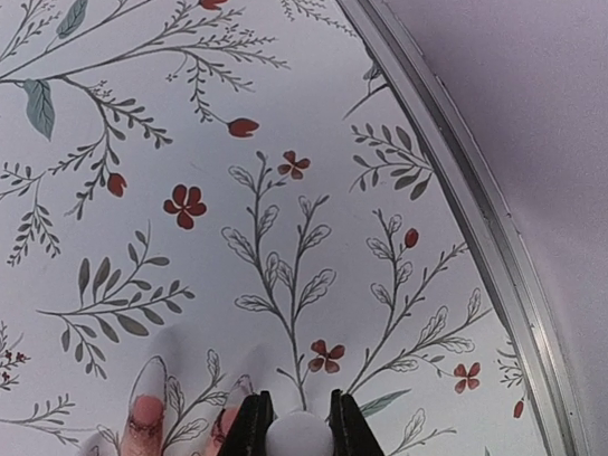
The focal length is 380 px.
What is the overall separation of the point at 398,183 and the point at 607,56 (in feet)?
0.354

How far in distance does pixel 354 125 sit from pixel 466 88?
0.097 meters

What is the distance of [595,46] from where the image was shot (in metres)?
0.112

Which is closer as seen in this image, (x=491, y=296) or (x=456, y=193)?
(x=491, y=296)

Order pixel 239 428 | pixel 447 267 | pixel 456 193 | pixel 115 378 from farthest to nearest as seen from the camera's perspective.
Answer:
pixel 456 193 → pixel 447 267 → pixel 115 378 → pixel 239 428

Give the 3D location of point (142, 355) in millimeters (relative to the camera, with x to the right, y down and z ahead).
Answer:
(-61, 49, 131)

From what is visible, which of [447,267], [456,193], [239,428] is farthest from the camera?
[456,193]

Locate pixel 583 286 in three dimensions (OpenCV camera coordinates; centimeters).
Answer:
(15.8, 3.4, 17.4)

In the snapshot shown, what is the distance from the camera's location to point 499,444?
139 millimetres

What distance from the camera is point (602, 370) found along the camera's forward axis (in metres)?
0.172

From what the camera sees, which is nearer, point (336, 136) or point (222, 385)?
point (222, 385)

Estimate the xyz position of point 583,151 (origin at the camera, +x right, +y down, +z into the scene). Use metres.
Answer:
(0.132, -0.035, 0.143)

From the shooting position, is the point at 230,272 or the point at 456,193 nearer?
the point at 230,272

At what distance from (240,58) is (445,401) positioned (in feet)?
0.566

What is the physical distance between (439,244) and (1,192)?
0.195 m

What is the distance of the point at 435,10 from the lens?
19.1cm

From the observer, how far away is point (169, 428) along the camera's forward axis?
12.8 cm

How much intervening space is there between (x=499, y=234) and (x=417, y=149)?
0.303ft

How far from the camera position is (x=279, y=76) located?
15.7 cm

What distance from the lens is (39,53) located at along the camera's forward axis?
0.482 feet

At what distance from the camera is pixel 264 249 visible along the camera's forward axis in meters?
0.144

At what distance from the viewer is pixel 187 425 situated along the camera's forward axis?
12.9 centimetres

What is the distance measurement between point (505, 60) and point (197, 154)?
0.158 meters
